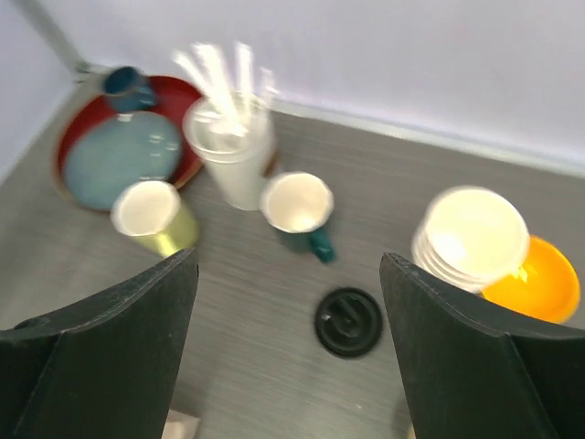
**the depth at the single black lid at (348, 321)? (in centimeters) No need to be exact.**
44cm

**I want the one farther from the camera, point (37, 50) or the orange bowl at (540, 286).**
point (37, 50)

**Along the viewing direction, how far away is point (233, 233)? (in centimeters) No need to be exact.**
56cm

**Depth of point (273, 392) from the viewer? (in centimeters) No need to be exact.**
46cm

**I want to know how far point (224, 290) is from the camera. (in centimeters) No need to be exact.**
52cm

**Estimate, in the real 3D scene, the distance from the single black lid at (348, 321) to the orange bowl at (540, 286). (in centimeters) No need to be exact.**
24cm

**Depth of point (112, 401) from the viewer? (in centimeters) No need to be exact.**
8cm

